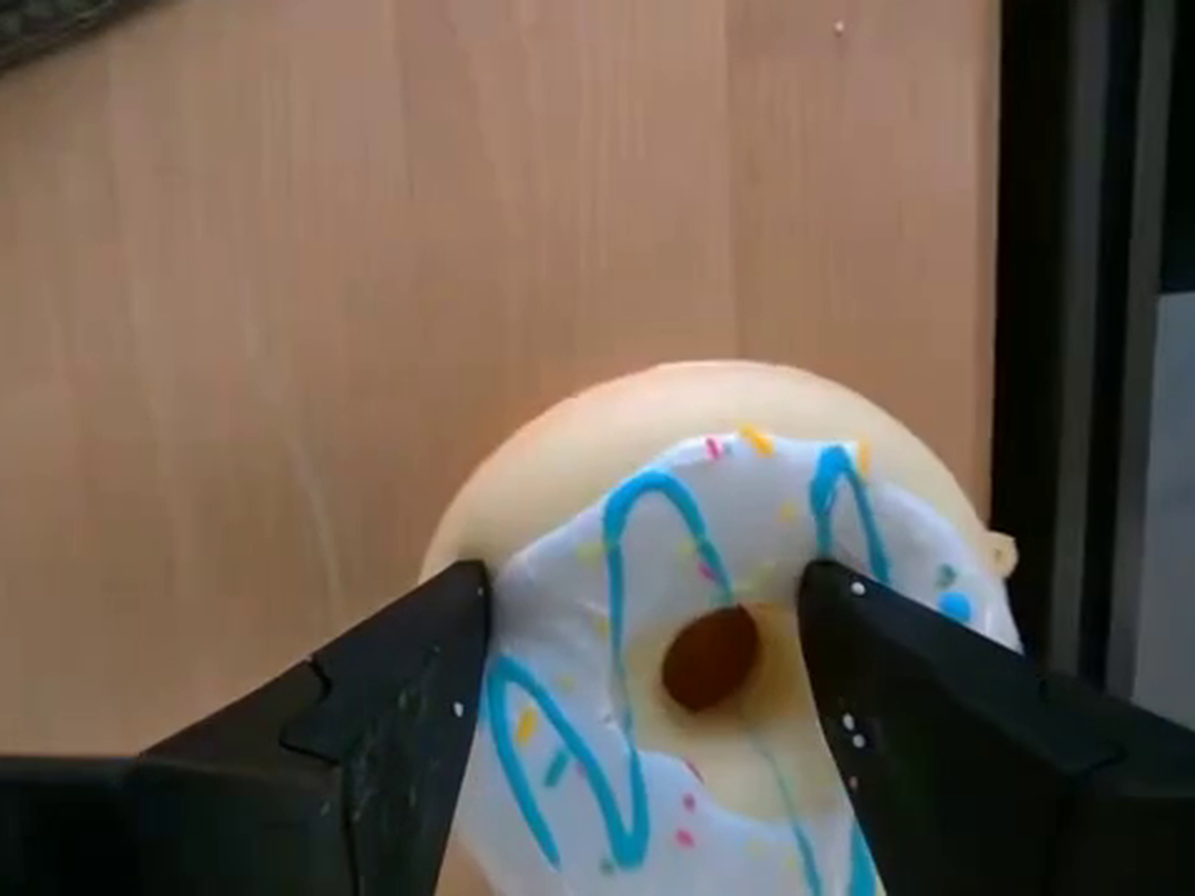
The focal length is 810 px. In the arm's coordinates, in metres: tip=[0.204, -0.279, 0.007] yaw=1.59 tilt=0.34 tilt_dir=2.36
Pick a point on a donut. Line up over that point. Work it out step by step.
Donut: at (646, 513)
Where the gripper would land: (620, 596)
Gap right in the image ≈ -0.001 m
Gap up in the image ≈ 0.013 m
Image right, in the arm's axes = (cos(yaw), sin(yaw)) = (cos(1.59), sin(1.59)) = (-0.019, 1.000)
Image up, in the arm's axes = (-sin(yaw), cos(yaw)) = (-1.000, -0.019)
Move = gap right × image right + gap up × image up = -0.001 × (-0.019, 1.000) + 0.013 × (-1.000, -0.019) = (-0.013, -0.001) m
Target = tip + move = (0.204, -0.279) + (-0.013, -0.001) = (0.191, -0.280) m
Length of the move = √((-0.013)² + (-0.001)²) = 0.013 m
Already lined up (within 0.02 m)? 0.013 < 0.02, so yes
